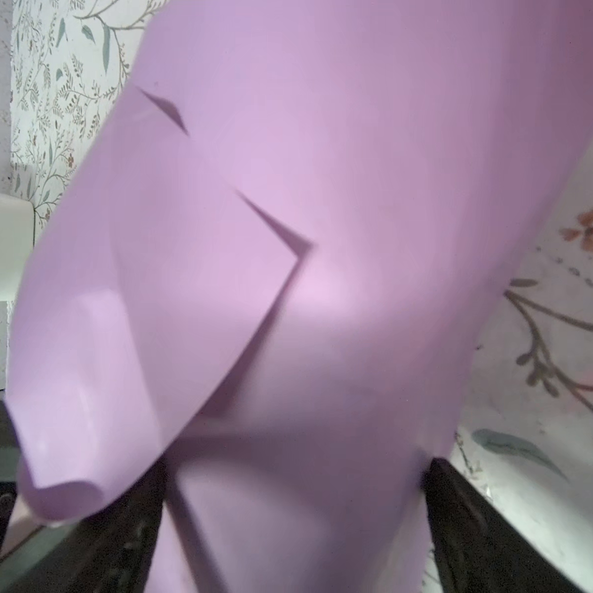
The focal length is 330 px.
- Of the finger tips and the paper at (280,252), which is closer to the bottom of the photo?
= the finger tips
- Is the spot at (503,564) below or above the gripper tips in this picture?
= below
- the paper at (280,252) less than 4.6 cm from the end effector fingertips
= no
